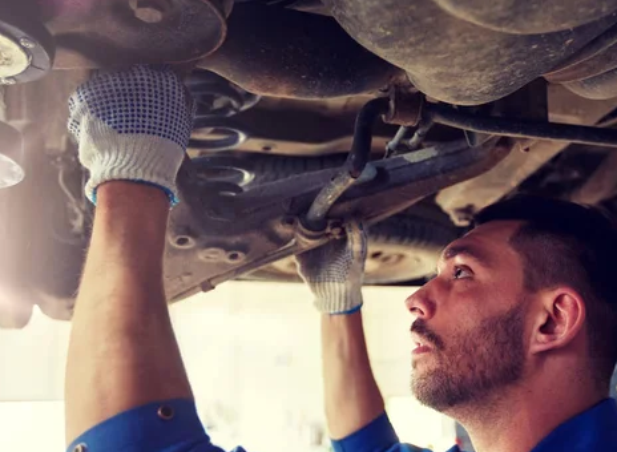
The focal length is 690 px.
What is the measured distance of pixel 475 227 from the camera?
3.70ft

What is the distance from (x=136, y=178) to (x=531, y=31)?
0.41 m

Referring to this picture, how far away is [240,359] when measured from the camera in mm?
6445

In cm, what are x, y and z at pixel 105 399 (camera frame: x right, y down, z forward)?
(-18, 16, 62)

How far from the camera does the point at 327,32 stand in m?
0.89

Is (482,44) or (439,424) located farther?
(439,424)

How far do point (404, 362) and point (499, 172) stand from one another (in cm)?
523

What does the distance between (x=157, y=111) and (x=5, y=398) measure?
5.41 metres

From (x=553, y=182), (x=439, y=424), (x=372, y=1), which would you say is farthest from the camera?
(x=439, y=424)

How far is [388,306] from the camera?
6585mm

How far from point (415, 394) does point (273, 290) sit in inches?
221

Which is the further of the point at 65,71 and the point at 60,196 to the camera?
the point at 60,196

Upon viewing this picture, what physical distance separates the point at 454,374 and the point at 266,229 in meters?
0.43

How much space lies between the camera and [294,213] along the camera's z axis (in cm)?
120

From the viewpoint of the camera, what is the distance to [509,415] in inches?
36.7

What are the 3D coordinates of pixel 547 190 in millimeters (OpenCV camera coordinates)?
(541, -80, 1553)

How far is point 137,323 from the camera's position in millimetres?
654

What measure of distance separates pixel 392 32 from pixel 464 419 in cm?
58

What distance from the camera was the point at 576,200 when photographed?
155 centimetres

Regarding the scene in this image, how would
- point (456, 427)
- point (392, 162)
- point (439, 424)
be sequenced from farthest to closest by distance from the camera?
point (439, 424)
point (456, 427)
point (392, 162)

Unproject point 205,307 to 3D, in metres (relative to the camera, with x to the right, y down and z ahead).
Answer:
(-0.94, 0.75, 6.34)

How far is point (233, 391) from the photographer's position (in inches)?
251

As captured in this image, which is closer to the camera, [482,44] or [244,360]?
[482,44]
